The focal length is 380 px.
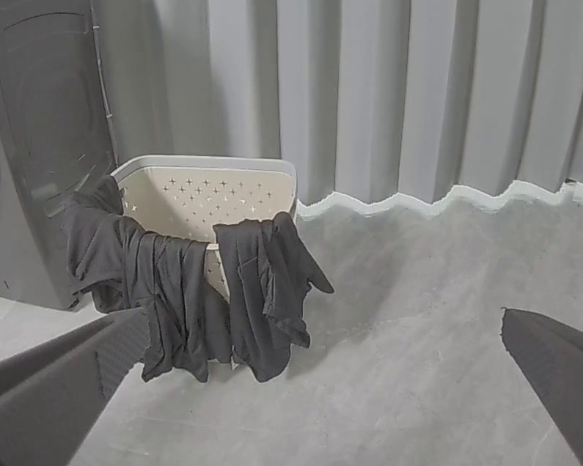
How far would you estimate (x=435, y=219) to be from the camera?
3.894ft

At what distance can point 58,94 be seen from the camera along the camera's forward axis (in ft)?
2.504

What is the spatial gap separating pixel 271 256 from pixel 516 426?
54.2 cm

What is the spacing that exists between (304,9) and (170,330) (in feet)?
2.744

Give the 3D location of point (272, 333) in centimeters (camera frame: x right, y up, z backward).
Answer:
(-3.2, -16.7, -64.5)

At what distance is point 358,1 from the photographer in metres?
0.911

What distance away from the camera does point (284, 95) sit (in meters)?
1.106

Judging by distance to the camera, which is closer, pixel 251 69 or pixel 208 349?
pixel 208 349

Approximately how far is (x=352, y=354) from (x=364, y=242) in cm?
39.3

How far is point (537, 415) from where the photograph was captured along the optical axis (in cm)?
63.0

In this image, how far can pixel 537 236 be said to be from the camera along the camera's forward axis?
1061 millimetres

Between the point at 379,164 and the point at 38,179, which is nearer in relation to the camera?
the point at 38,179

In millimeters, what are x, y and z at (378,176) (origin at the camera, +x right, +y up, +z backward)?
(280, 174, -1204)

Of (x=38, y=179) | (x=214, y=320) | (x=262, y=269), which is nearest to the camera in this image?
(x=262, y=269)

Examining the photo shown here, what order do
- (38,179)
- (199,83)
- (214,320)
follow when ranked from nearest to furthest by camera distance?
(214,320), (38,179), (199,83)

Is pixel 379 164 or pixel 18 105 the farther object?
pixel 379 164

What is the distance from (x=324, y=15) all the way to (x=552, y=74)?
76.9 cm

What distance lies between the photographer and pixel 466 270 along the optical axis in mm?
977

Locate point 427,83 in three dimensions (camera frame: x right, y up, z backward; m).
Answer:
(0.404, 0.430, -1.025)

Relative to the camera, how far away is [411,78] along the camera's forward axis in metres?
1.048

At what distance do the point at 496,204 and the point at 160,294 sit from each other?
1.099 metres

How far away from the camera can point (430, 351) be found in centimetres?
79.0

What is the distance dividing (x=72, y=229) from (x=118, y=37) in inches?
27.82
